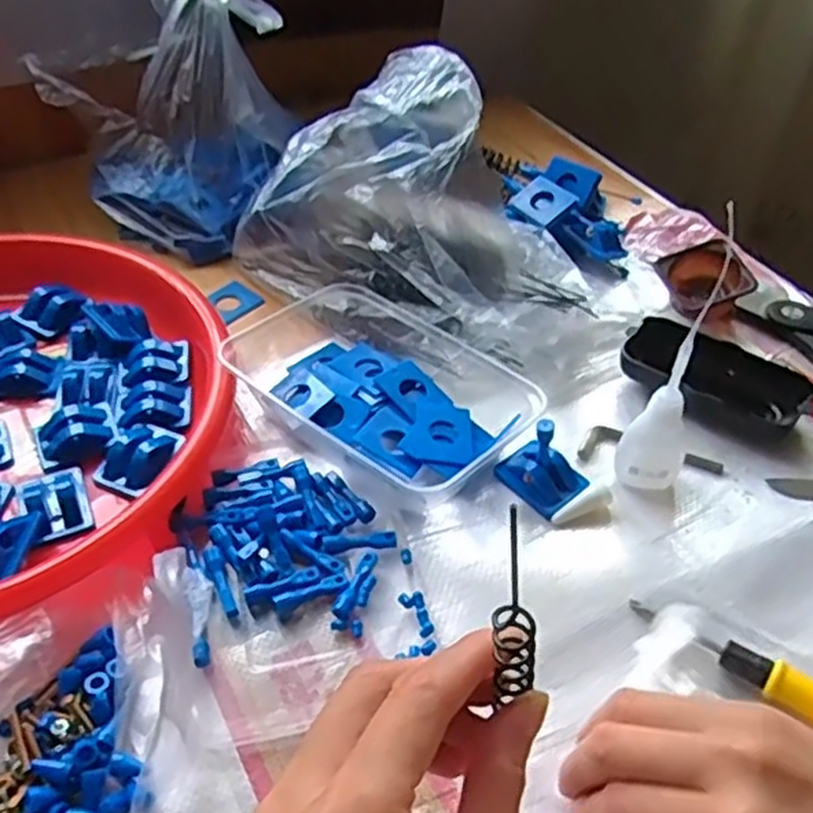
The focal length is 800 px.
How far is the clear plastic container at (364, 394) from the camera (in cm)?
47.8
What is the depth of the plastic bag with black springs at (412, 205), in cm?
52.7
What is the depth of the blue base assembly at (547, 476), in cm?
43.0
